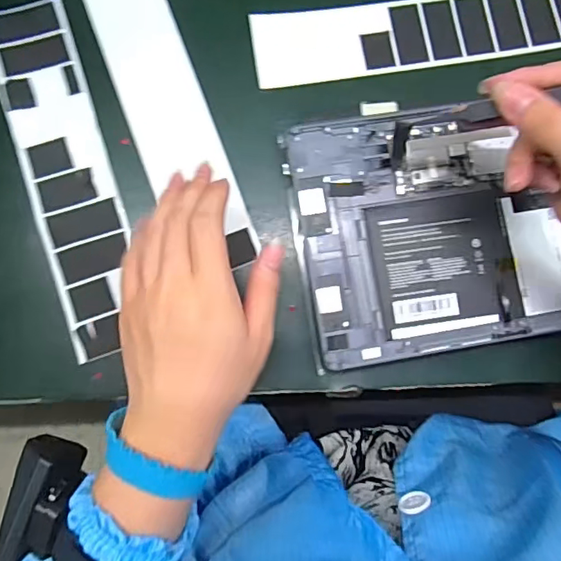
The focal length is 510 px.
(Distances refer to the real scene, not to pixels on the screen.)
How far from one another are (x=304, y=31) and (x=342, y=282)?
0.20 metres

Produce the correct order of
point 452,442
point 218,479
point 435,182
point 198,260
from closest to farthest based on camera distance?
point 198,260 → point 435,182 → point 452,442 → point 218,479

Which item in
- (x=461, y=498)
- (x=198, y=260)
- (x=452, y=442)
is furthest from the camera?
(x=452, y=442)

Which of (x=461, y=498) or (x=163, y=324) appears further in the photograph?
(x=461, y=498)

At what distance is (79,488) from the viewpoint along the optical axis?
12.39 inches

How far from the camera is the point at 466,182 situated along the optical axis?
1.133 ft

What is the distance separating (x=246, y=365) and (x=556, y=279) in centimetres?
22.2

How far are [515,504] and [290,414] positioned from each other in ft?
0.82

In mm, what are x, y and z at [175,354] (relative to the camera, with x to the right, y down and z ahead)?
(-56, 39, 280)

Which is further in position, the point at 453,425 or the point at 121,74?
the point at 453,425

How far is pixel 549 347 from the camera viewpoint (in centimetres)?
36.1

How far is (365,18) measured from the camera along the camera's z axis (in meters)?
0.38

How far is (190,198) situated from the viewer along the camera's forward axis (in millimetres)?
297

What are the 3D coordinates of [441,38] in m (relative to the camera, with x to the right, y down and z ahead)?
(0.126, -0.189, 0.376)

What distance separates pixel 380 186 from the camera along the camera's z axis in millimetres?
346

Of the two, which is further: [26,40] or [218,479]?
[218,479]

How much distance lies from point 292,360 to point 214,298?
110mm

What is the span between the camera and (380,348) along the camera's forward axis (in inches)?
13.48

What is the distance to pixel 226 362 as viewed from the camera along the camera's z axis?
287 millimetres

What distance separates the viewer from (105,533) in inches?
11.38

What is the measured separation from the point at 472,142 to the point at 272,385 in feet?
0.73

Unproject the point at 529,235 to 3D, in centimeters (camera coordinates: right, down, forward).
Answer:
(17.4, -3.2, 34.6)

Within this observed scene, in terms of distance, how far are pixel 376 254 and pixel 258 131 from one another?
5.02 inches
